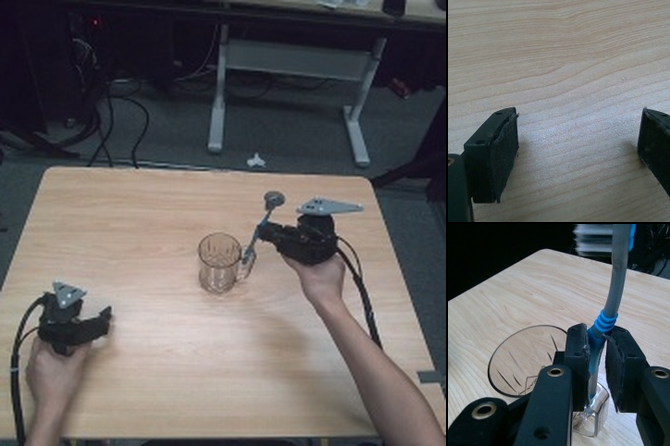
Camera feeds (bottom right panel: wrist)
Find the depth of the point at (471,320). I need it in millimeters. Around 425 mm.
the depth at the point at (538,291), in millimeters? Approximately 442 mm.
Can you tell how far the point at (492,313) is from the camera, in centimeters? Approximately 42.4 cm.
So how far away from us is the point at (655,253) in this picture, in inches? That's 61.4 in.
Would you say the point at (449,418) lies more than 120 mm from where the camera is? Yes.
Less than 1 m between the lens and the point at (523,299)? Yes.
